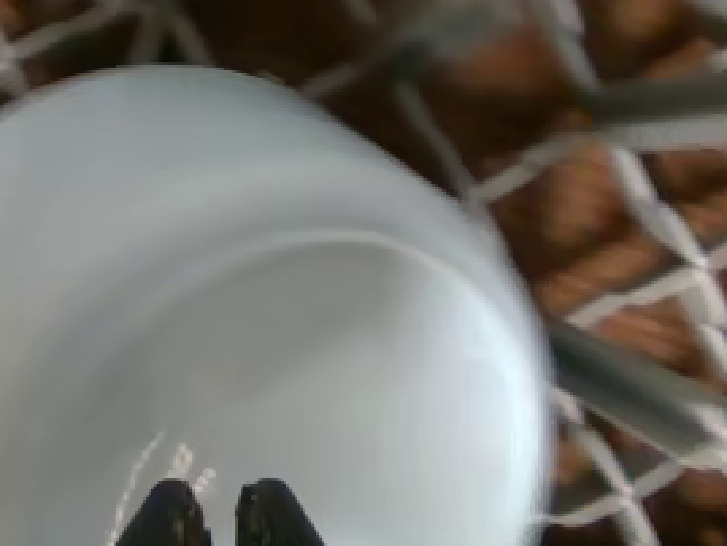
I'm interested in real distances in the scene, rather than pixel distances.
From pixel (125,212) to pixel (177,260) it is 1.0 cm.
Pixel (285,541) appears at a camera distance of 8.0 cm.
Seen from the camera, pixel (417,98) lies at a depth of 20.8 cm.
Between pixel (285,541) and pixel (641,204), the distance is 15.9 cm.
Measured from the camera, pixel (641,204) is 21.7 cm away.
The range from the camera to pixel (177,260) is 11.5 cm.
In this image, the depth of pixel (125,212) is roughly 11.6 cm.
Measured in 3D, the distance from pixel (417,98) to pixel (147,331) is 11.3 cm.
